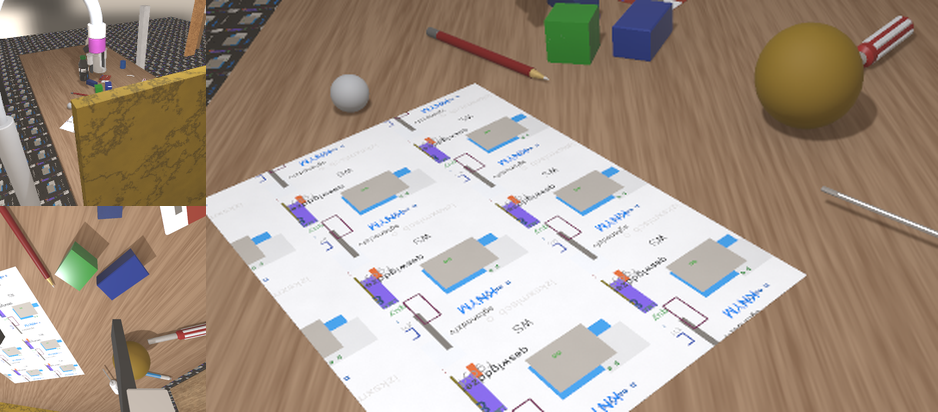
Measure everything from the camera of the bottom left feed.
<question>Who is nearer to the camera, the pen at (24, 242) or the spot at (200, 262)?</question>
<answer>Of the pen at (24, 242) and the spot at (200, 262), the one in front from the camera's view is the pen at (24, 242).</answer>
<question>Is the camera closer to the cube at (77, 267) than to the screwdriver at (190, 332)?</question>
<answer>Yes.</answer>
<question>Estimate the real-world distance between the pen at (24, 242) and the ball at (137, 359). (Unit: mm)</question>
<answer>Measured point to point, the pen at (24, 242) and the ball at (137, 359) are 229 mm apart.</answer>
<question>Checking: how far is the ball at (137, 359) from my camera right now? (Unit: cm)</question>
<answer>The depth of the ball at (137, 359) is 23.4 cm.</answer>
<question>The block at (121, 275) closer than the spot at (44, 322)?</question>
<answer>Yes.</answer>
